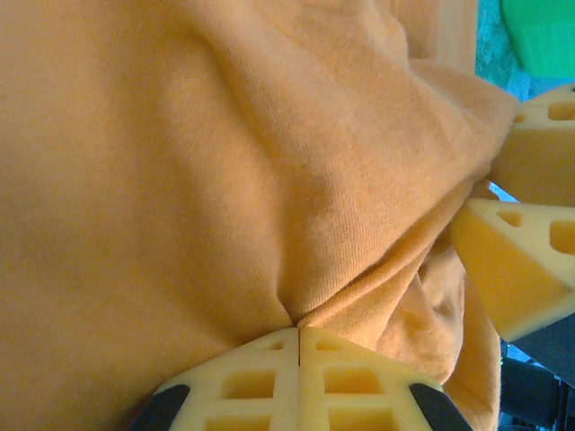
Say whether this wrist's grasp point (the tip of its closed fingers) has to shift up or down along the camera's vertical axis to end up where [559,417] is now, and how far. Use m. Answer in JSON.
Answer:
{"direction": "down", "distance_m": 0.174}

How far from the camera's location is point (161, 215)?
0.071 meters

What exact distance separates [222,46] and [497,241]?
0.081 metres

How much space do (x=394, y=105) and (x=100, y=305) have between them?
77 millimetres

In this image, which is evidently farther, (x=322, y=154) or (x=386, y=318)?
(x=386, y=318)

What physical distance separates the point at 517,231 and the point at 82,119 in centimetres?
10.0

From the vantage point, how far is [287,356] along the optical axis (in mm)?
73

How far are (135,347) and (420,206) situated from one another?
73 millimetres

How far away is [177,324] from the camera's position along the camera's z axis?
0.073m

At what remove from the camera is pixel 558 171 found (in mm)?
115

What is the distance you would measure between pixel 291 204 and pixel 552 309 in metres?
0.065

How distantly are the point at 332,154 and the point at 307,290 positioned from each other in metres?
0.033

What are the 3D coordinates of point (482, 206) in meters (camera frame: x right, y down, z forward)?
(0.053, -0.003, 0.098)

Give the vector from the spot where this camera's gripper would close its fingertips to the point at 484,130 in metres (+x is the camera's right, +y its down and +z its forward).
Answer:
(0.052, -0.059, 0.004)

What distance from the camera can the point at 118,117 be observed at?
66mm

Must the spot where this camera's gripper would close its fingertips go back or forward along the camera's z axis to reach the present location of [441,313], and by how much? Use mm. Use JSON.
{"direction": "forward", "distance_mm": 35}

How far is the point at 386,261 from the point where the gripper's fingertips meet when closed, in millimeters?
33

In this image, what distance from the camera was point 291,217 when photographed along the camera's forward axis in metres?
0.081

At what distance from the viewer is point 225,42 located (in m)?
0.066

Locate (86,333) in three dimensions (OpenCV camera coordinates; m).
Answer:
(-0.037, 0.021, 0.063)

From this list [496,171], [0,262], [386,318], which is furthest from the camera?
[496,171]

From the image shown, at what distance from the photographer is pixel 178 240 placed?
0.238 feet

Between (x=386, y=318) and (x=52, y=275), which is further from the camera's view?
(x=386, y=318)

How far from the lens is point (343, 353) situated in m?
0.075

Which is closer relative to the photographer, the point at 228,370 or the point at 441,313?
the point at 228,370

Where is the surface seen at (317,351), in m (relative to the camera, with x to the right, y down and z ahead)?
(0.006, 0.029, 0.076)

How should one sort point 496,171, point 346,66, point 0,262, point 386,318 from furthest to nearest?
1. point 496,171
2. point 386,318
3. point 346,66
4. point 0,262
